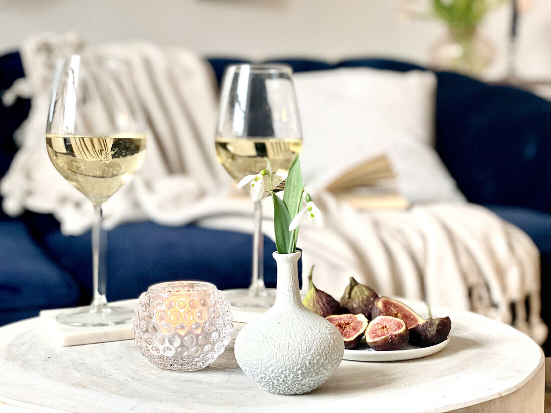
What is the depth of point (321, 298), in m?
0.66
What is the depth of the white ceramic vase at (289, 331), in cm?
51.7
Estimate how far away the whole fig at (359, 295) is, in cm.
69.8
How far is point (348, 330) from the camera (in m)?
0.65
